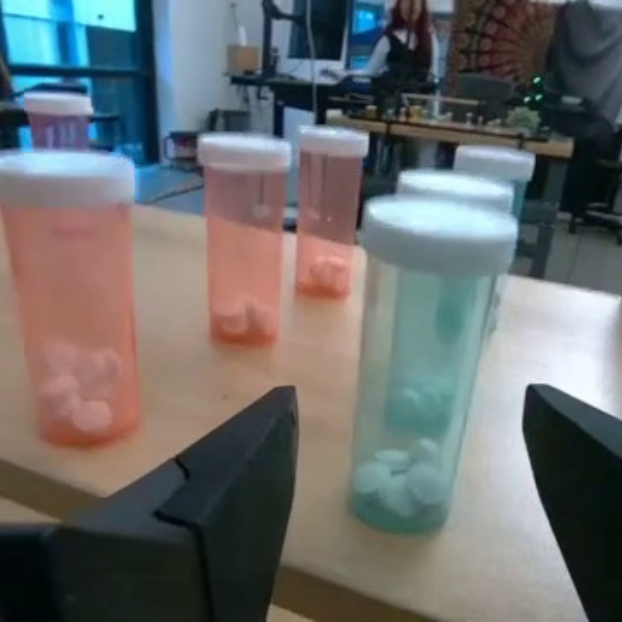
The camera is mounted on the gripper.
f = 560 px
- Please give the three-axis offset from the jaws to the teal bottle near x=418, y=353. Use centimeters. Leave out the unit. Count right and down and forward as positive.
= -0.2, -1.5, -0.7
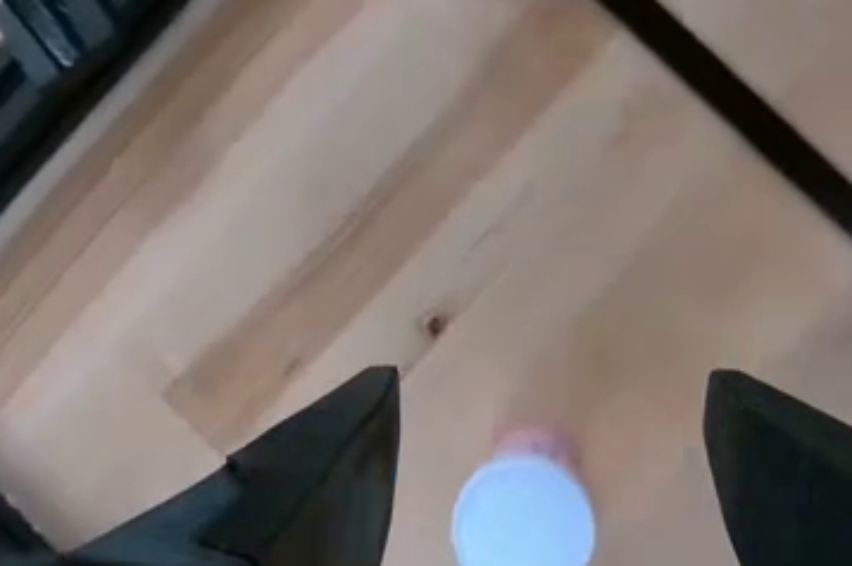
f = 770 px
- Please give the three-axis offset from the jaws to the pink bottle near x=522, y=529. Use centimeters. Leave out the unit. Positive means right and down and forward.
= -0.6, +3.7, +2.0
